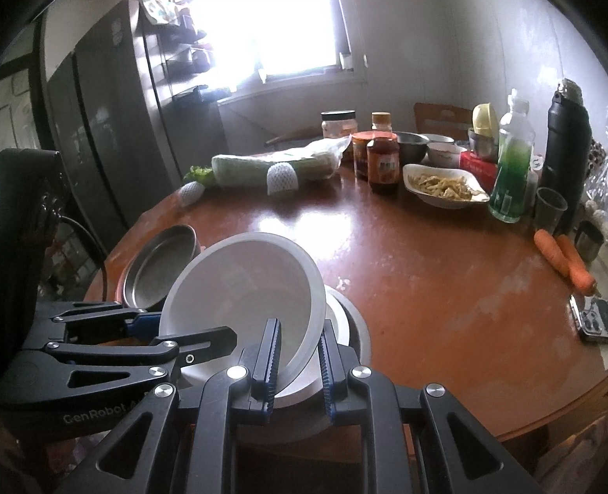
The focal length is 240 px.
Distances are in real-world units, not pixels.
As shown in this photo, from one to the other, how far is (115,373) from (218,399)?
0.043 m

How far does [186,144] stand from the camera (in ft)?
3.362

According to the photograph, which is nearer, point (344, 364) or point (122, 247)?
point (344, 364)

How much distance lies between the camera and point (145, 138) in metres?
0.808

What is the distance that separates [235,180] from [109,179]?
100.4 centimetres

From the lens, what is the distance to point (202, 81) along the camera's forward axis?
42.10 inches

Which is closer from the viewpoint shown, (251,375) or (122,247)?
(251,375)

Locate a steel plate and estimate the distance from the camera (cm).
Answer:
[156, 269], 29.7 cm

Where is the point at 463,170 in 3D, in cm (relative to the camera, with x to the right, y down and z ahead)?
(35.0, -17.5, 43.1)

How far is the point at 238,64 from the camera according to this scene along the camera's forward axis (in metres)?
1.188

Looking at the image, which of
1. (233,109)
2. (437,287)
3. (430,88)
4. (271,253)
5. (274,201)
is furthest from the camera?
(233,109)

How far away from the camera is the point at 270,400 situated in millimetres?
70

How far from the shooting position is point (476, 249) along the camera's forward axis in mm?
277

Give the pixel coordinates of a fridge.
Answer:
(101, 133)

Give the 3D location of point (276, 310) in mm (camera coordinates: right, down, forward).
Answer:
(-19, 44, 166)

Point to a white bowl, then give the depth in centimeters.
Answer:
[242,285], 17.5 centimeters

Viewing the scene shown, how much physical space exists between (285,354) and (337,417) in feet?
0.272

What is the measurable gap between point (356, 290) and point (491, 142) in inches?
16.23

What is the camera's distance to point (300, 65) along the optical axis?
3.946ft

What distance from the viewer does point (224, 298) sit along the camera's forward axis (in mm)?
171
